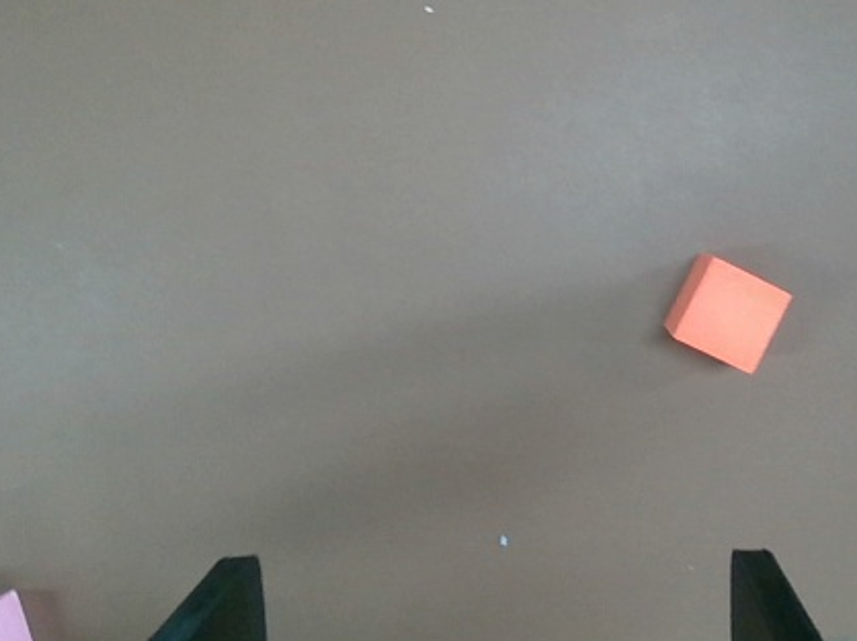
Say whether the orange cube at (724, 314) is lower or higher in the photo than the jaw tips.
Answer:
Higher
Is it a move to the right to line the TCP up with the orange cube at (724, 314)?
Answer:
Yes
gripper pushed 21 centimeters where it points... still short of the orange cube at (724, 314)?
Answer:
Yes
